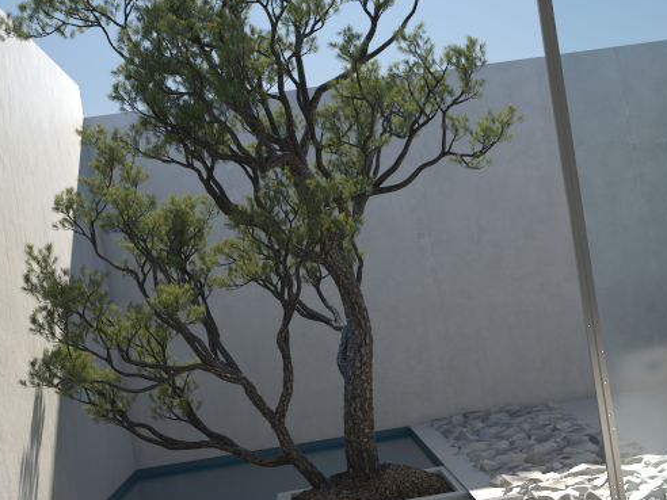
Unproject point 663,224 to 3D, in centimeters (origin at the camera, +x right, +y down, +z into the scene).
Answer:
(101, -8, 362)

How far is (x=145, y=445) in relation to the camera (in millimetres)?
9345

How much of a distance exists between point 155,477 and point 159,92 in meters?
4.33

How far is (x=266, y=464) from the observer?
21.5 feet

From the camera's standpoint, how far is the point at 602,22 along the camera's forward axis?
3642mm

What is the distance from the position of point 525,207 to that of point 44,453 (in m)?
4.63

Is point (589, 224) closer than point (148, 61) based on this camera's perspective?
Yes

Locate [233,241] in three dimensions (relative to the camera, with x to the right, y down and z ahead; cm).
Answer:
(-59, -5, 720)

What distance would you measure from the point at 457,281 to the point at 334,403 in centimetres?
137

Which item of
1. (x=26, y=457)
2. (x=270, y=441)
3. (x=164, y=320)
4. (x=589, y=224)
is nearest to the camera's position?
(x=589, y=224)

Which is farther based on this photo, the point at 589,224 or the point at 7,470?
the point at 7,470

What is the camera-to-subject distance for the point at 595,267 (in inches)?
142

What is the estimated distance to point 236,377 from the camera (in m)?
6.38

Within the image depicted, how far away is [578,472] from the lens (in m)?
5.94

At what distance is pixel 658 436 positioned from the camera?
3589mm

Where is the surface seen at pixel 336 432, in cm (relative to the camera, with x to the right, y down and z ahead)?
(3, 144, 939)

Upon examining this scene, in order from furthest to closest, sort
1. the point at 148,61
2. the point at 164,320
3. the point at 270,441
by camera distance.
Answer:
the point at 270,441, the point at 164,320, the point at 148,61

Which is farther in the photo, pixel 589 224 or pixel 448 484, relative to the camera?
pixel 448 484

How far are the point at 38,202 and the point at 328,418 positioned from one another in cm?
319

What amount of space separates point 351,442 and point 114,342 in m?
1.50

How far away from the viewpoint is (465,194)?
9.51m

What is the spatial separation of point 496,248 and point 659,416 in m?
5.94

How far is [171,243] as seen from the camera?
693cm
